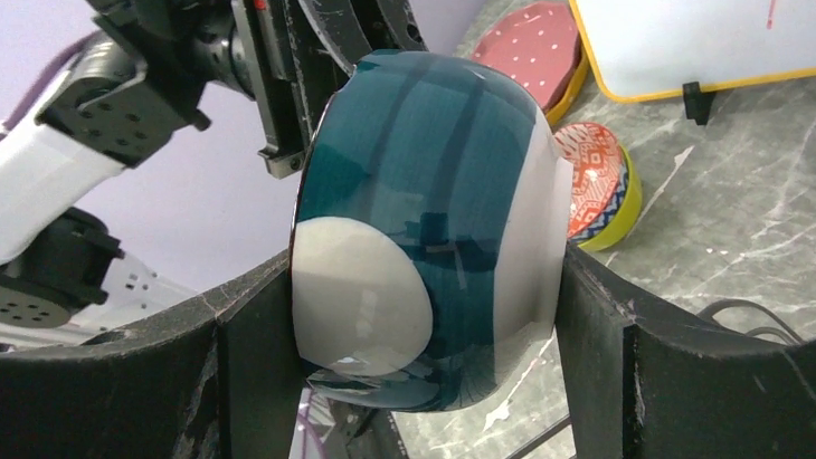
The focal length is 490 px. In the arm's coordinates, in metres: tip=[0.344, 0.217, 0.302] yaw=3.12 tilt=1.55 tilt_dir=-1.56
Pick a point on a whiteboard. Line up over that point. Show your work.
Whiteboard: at (727, 6)
Spot straight below the gripper: (774, 411)
Offset right in the picture ≈ 0.090 m (as if seen from straight overhead; perspective puts the point's pixel left of the landing spot)
Offset up in the picture ≈ 0.260 m
Picture right, in the arm's axes = (cos(yaw), sin(yaw)) = (cos(3.12), sin(3.12)) = (-1.000, 0.022)
Picture up, in the arm's axes = (-sin(yaw), cos(yaw)) = (-0.022, -1.000)
Move = offset right · picture right + offset up · picture up = 0.090 · (-1.000, 0.022) + 0.260 · (-0.022, -1.000) = (-0.096, -0.258) m
Goal = tip + move = (0.344, 0.217) + (-0.096, -0.258) = (0.248, -0.041) m
Length of the move = √((-0.096)² + (-0.258)²) = 0.275 m
Lined up before moving (within 0.02 m)? 0.275 ≥ 0.02, so no
